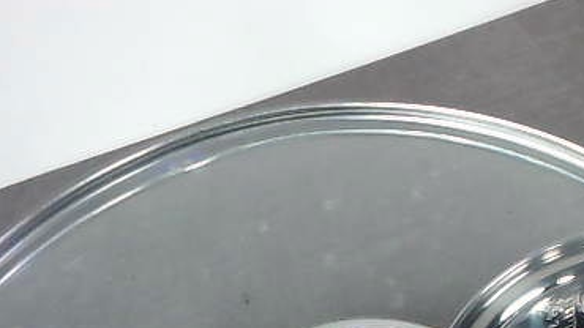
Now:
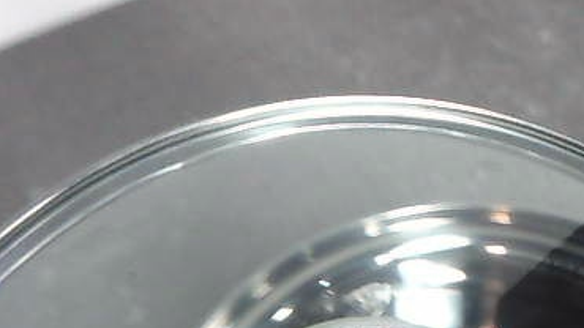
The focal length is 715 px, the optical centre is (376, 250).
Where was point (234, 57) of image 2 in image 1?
[492, 102]
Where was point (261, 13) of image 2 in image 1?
[518, 66]
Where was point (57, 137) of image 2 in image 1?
[344, 157]
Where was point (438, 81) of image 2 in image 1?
out of view
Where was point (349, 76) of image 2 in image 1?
out of view
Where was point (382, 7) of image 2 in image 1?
out of view
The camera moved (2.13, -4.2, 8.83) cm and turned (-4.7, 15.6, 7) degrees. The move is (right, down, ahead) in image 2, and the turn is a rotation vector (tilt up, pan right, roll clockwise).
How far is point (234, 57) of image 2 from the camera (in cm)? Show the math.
In image 1: (492, 102)
Lens distortion: small
With the camera's turn undone = (492, 102) rotated by (4.7, -15.6, -7) degrees = (274, 39)
Parallax in x = 274 - 234 = 40 px
Pixels from centre = 274 - 376 = -102 px
Depth = (focal length · move right - pixels from centre · move ahead) / parallax = (715 · 2.13 - (-102) · 8.83) / 40 = (1522.95 - (-900.66)) / 40 = 2423.61 / 40 = 60.6 cm
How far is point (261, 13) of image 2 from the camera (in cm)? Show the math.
In image 1: (518, 66)
Lens distortion: small
With the camera's turn undone = (518, 66) rotated by (4.7, -15.6, -7) degrees = (295, 0)
Parallax in x = 295 - 261 = 34 px
Pixels from centre = 295 - 376 = -81 px
Depth = (focal length · move right - pixels from centre · move ahead) / parallax = (715 · 2.13 - (-81) · 8.83) / 34 = (1522.95 - (-715.23)) / 34 = 2238.18 / 34 = 65.8 cm
